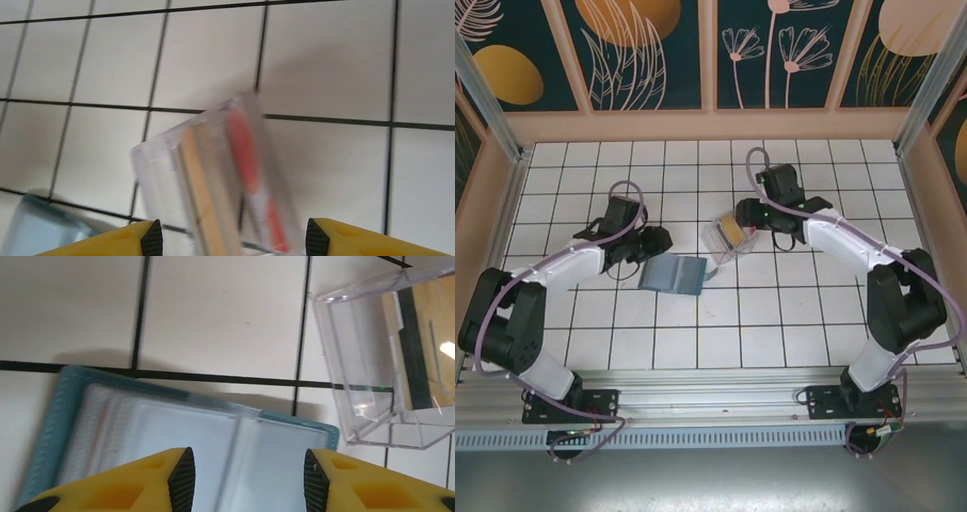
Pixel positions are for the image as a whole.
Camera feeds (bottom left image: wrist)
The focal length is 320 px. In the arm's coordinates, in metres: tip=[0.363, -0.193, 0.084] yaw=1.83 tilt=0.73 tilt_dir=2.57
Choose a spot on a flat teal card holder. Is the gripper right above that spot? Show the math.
Flat teal card holder: pixel (238, 434)
Spot straight below the gripper: (163, 417)
Offset right in the image ≈ 0.041 m
Offset up in the image ≈ -0.013 m
Image right, in the arm's axes = (cos(yaw), sin(yaw)) = (cos(1.83), sin(1.83)) = (-0.256, 0.967)
Image up, in the arm's axes = (-sin(yaw), cos(yaw)) = (-0.967, -0.256)
Move = offset right × image right + offset up × image up = 0.041 × (-0.256, 0.967) + (-0.013) × (-0.967, -0.256) = (0.002, 0.043) m
Goal = tip + move = (0.363, -0.193) + (0.002, 0.043) = (0.365, -0.150) m
Length of the move = √(0.002² + 0.043²) = 0.043 m
Lined up (within 0.02 m)? 0.043 ≥ 0.02, so no
